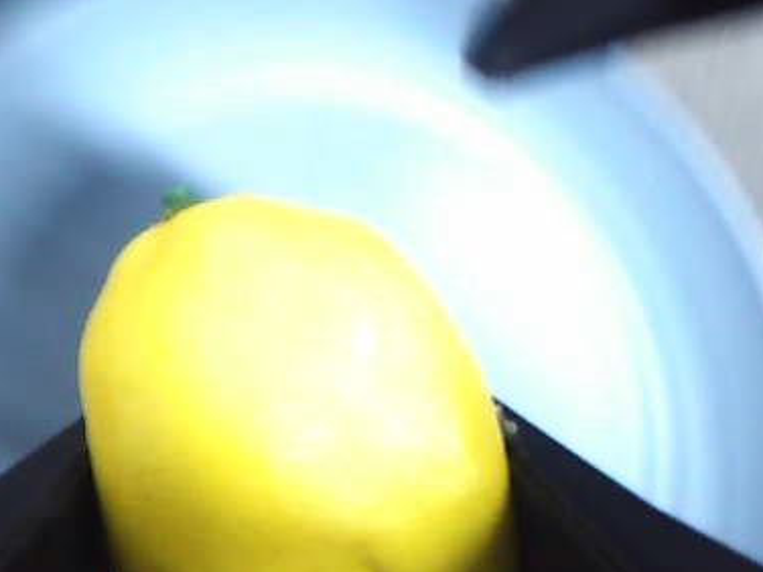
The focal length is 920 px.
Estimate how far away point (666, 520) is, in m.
0.09
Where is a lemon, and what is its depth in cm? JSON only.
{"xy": [297, 453], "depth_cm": 9.4}
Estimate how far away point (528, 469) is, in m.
0.11
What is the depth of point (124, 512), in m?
0.10
